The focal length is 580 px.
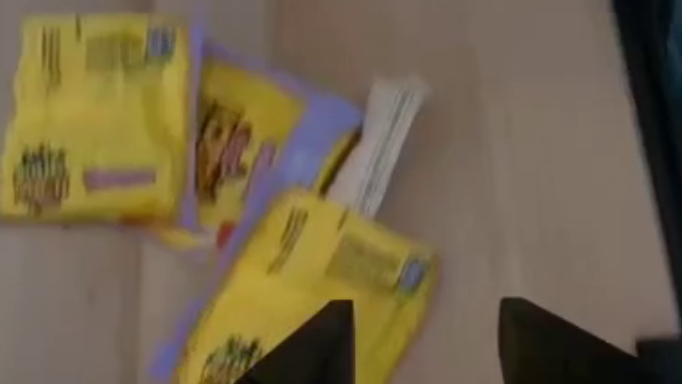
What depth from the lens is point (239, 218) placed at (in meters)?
0.214

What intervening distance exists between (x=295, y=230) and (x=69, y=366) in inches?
3.56

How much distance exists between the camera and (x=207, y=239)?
0.213 m

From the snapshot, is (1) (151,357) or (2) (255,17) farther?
(2) (255,17)

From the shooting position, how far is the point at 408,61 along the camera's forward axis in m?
0.243

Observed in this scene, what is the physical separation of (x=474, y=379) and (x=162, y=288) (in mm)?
116

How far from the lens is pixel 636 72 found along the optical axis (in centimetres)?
24.5

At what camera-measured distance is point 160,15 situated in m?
0.247

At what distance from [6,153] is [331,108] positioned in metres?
0.117

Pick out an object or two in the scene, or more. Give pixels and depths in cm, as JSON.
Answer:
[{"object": "pale stick candy", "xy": [377, 149], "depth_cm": 22.4}, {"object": "packet", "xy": [309, 286], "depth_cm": 20.0}]

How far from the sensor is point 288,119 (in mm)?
225

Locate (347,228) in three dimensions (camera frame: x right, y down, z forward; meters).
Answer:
(0.002, 0.013, 0.208)

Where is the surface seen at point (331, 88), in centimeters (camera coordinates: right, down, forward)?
(-0.4, -4.1, 23.7)

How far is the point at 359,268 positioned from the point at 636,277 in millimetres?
107

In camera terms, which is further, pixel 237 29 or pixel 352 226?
pixel 237 29

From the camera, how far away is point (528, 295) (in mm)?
212

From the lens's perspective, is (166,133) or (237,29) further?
(237,29)

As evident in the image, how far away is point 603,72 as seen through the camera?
0.244 m
